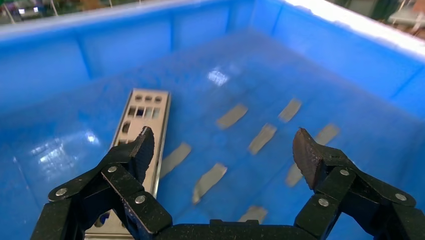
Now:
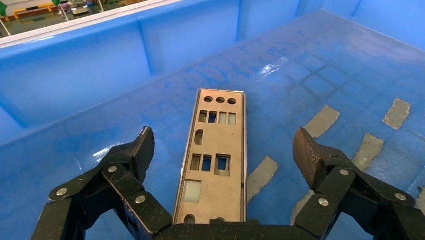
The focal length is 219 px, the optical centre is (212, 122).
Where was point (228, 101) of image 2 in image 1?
[155, 99]
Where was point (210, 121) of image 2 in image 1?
[137, 116]
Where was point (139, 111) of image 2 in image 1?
[76, 108]
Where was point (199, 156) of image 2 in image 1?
[124, 142]
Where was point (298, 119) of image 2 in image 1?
[213, 114]
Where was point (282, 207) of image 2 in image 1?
[190, 179]
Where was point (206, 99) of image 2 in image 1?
[136, 97]
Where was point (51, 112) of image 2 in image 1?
out of view
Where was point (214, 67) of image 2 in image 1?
[148, 72]
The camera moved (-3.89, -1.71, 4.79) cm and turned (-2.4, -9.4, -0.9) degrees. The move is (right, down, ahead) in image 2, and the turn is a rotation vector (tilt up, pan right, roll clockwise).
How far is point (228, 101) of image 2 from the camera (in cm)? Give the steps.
In image 1: (155, 99)
Lens distortion: small
With the camera's turn undone = (155, 99) rotated by (2.4, 9.4, 0.9) degrees = (192, 90)
Disparity in x = 192 - 228 = -36 px
Pixels from centre = 192 - 212 = -20 px
Depth = (focal length * move right - pixels from centre * move ahead) / disparity = (219 * (-3.89) - (-20) * 4.79) / (-36) = (-851.91 - (-95.8)) / (-36) = -756.11 / (-36) = 21.0 cm
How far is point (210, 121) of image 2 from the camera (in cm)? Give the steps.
In image 1: (137, 116)
Lens distortion: small
With the camera's turn undone = (137, 116) rotated by (2.4, 9.4, 0.9) degrees = (175, 106)
Disparity in x = 175 - 210 = -35 px
Pixels from centre = 175 - 212 = -37 px
Depth = (focal length * move right - pixels from centre * move ahead) / disparity = (219 * (-3.89) - (-37) * 4.79) / (-35) = (-851.91 - (-177.23)) / (-35) = -674.68 / (-35) = 19.3 cm
